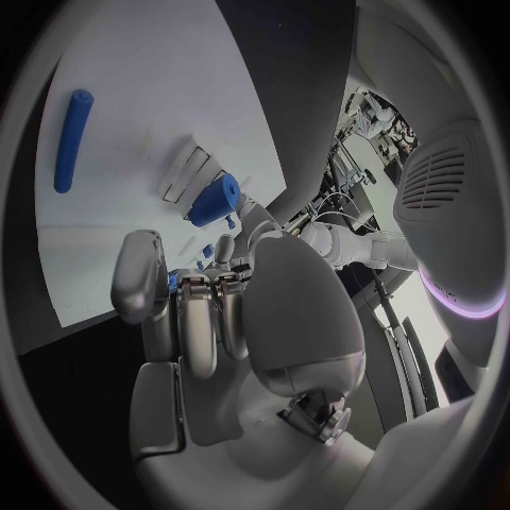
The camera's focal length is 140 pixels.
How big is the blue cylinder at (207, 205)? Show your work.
True size ≈ 6.5 cm
Opposite edges: (188, 218), (238, 186)
Size in the image = √((238 - 188)² + (218 - 186)²) = 59 px
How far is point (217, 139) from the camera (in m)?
0.120
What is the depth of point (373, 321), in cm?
162.9
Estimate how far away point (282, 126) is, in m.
0.160
